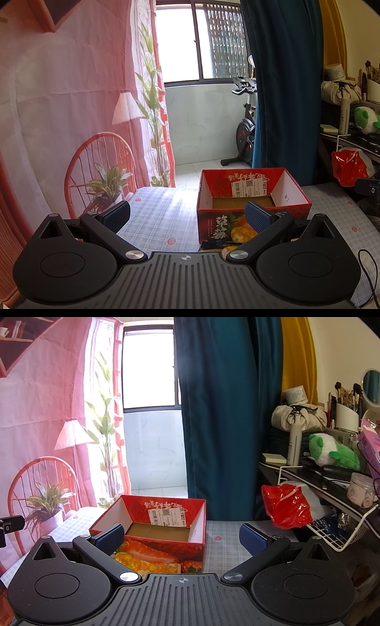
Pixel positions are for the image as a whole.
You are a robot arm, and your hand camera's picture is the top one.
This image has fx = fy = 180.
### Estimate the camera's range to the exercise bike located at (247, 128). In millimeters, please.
1820 millimeters.

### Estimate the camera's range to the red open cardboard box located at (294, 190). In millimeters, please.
468 millimeters.

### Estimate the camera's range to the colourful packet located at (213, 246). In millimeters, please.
419 millimeters.

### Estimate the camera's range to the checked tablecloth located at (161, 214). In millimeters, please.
609 millimeters.

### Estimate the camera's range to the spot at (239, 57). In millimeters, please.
2119 millimeters.

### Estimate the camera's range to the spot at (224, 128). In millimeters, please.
2271 millimeters.

